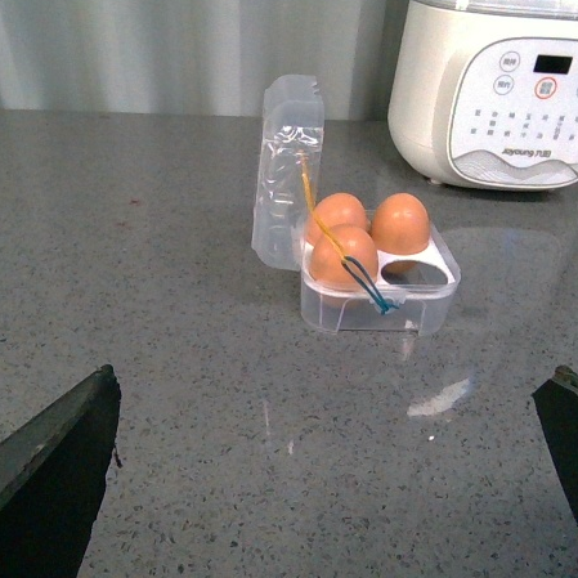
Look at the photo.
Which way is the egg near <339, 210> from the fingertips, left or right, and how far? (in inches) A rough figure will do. right 1
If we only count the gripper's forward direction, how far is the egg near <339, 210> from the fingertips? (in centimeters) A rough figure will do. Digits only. 24
